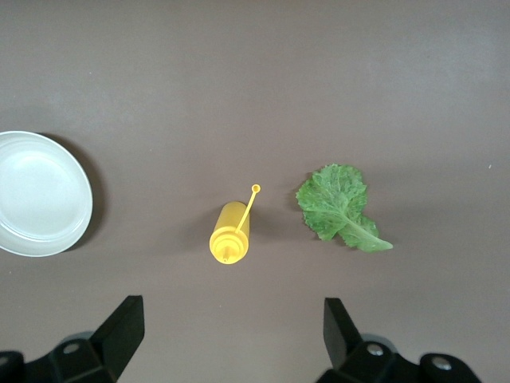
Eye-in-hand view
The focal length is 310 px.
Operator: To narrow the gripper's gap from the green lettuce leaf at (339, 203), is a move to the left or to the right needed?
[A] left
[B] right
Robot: [B] right
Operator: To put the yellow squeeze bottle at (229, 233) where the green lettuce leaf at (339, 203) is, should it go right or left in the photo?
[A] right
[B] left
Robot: [A] right
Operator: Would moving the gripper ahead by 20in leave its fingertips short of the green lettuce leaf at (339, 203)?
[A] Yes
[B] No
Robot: [B] No
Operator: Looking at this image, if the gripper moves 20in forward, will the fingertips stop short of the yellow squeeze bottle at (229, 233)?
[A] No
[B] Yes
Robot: [A] No
